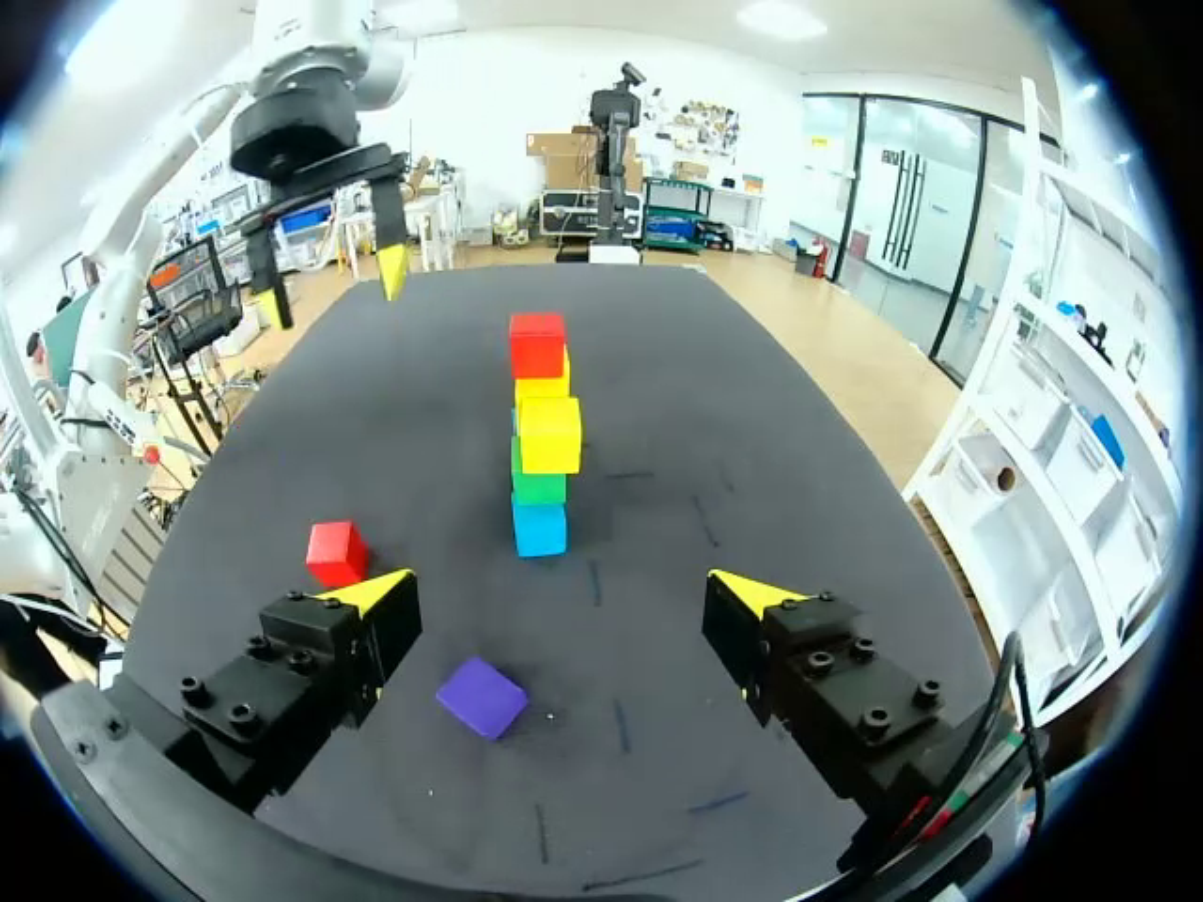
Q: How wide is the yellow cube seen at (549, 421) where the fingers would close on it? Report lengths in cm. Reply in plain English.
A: Around 3.1 cm, I'd say.
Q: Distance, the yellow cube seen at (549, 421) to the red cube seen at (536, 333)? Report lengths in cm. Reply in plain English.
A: I'd say 5.2 cm.
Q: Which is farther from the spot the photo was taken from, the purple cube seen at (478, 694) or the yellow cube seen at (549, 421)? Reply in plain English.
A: The yellow cube is further.
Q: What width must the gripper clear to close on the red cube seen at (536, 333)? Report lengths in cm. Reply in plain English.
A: Somewhere near 2.8 cm.
